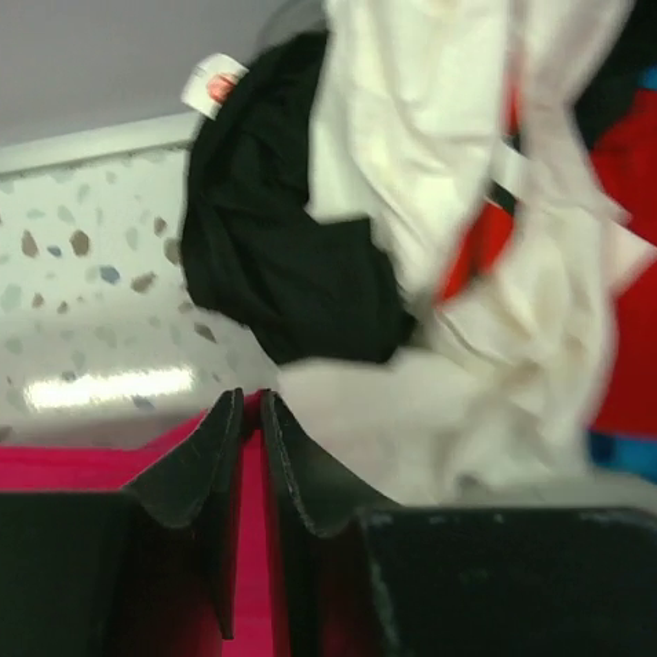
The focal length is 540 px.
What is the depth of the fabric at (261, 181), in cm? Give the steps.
Actual size ~ 13.4 cm
Endpoints: (234, 87), (313, 355)
Size in pixels = sqrt((313 - 234)**2 + (355 - 87)**2) = 279 px
Depth = focal length * actual size / size in pixels = 540 * 13.4 / 279 = 25.9 cm
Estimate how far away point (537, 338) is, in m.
0.243
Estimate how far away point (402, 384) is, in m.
0.254
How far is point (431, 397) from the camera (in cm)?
26.5
